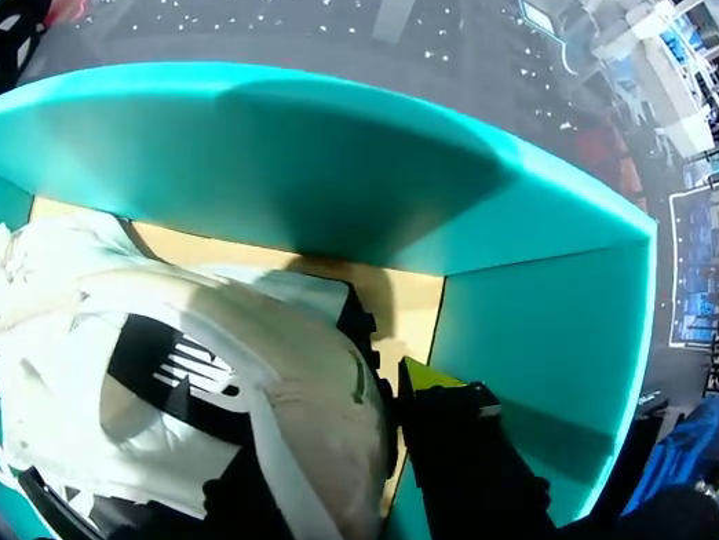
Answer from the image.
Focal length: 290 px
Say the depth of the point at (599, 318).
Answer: The depth is 6.3 centimeters.
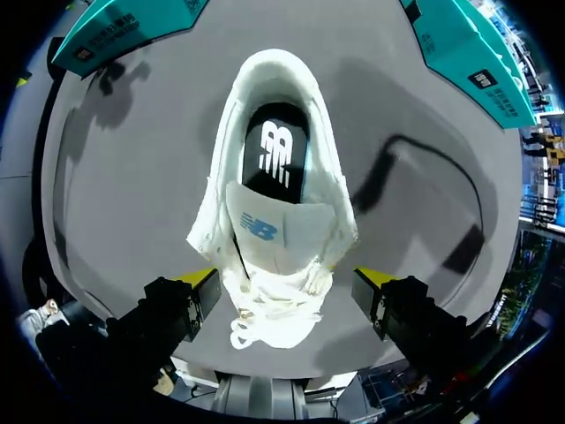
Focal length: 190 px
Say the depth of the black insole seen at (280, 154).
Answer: The depth is 15.8 centimeters.
